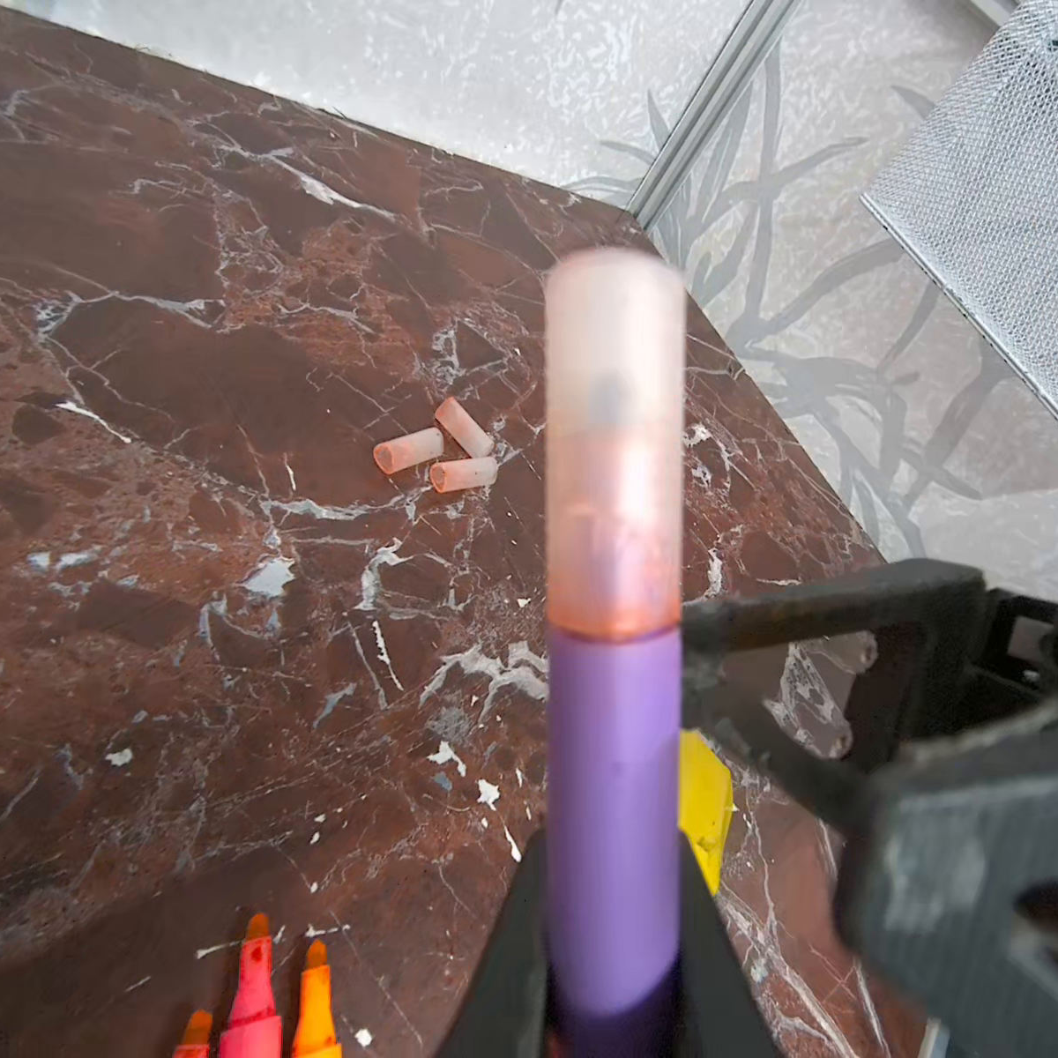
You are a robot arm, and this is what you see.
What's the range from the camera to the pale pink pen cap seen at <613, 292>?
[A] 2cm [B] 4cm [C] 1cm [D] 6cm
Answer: [D] 6cm
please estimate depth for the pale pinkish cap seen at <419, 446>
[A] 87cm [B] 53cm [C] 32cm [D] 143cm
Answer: [C] 32cm
